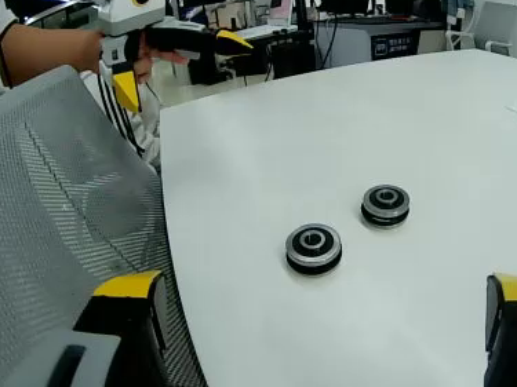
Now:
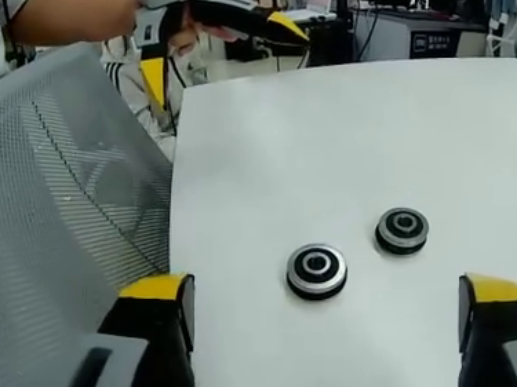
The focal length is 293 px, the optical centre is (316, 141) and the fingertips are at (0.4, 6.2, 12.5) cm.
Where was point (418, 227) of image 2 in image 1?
[399, 199]
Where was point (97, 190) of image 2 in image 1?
[91, 206]
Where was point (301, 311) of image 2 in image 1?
[302, 286]
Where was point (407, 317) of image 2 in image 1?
[402, 279]
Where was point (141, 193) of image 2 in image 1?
[133, 206]
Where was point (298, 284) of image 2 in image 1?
[297, 259]
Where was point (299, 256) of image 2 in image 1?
[297, 235]
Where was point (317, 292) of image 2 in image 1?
[315, 266]
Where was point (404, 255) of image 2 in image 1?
[390, 226]
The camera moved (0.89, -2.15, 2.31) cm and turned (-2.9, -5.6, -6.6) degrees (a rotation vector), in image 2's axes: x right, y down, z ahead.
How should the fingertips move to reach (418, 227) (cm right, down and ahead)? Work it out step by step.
Same point in image 1: (399, 199)
Lens distortion: too large to triangulate
Estimated depth ≈ 22.0 cm
Right of the camera ≈ 8.3 cm
Down from the camera ≈ 7.0 cm
From the fingertips = (right, down, depth) − fingertips = (8.3, 7.0, 22.0) − (0.4, 6.2, 12.5) = (7.9, 0.8, 9.5) cm
Would the fingertips close on that exact spot? no
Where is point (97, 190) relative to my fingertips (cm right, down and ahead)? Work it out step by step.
Same point in image 1: (91, 206)
Lens distortion: too large to triangulate
Estimated depth ≈ 21.3 cm
Right of the camera ≈ -20.3 cm
Down from the camera ≈ 4.6 cm
From the fingertips = (right, down, depth) − fingertips = (-20.3, 4.6, 21.3) − (0.4, 6.2, 12.5) = (-20.7, -1.6, 8.8) cm
Would the fingertips close on that exact spot? no
